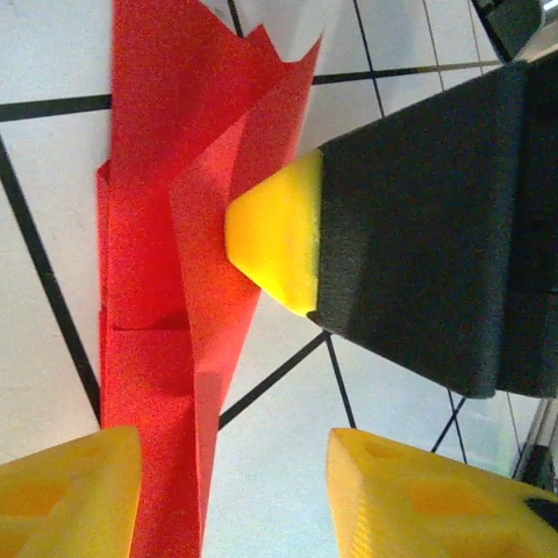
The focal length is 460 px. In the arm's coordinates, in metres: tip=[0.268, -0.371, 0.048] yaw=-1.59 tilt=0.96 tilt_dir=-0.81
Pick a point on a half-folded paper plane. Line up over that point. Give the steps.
Half-folded paper plane: pixel (148, 292)
Where the gripper would land: (127, 427)
Offset right in the image ≈ 0.005 m
Offset up in the image ≈ 0.036 m
Image right, in the arm's axes = (cos(yaw), sin(yaw)) = (cos(-1.59), sin(-1.59)) = (-0.019, -1.000)
Image up, in the arm's axes = (-sin(yaw), cos(yaw)) = (1.000, -0.019)
Move = offset right · image right + offset up · image up = 0.005 · (-0.019, -1.000) + 0.036 · (1.000, -0.019) = (0.036, -0.006) m
Target = tip + move = (0.268, -0.371) + (0.036, -0.006) = (0.304, -0.377) m
Distance to move = √(0.036² + (-0.006)²) = 0.036 m
Already lined up (within 0.02 m)? 0.036 ≥ 0.02, so no
